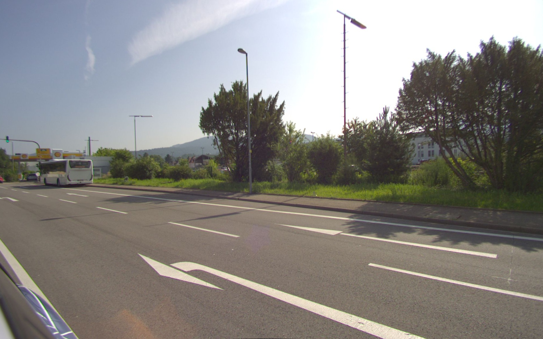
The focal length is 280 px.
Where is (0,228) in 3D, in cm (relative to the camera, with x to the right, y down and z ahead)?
(-743, 162, 784)

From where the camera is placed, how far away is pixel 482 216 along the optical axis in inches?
299

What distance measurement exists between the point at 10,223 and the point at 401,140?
15.2 metres

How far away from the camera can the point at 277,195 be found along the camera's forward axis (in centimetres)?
1472

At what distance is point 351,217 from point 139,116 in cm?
4557

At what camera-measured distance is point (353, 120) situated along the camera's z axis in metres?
37.0

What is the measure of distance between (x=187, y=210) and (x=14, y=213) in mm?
6742

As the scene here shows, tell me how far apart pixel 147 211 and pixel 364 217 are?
795 cm

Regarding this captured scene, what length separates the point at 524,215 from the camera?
24.7ft

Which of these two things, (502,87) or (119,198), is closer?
(502,87)

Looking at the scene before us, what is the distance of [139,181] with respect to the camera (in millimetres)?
31304

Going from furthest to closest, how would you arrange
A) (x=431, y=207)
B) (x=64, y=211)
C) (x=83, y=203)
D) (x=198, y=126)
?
(x=198, y=126)
(x=83, y=203)
(x=64, y=211)
(x=431, y=207)

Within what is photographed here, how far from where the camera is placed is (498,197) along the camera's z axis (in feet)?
31.0

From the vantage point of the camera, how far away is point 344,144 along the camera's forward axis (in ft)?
56.0

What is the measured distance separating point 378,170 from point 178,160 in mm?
37076

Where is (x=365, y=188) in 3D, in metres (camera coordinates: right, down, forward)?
(4.79, 0.97, 13.81)

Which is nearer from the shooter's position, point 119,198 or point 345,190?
point 345,190

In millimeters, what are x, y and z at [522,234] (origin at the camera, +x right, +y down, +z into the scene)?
(5659, 1422, 6250)

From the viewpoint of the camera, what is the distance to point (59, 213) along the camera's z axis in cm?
1074

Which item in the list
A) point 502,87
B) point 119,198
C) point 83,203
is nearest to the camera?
point 502,87

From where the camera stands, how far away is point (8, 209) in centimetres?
1245

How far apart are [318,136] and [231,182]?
7.92m
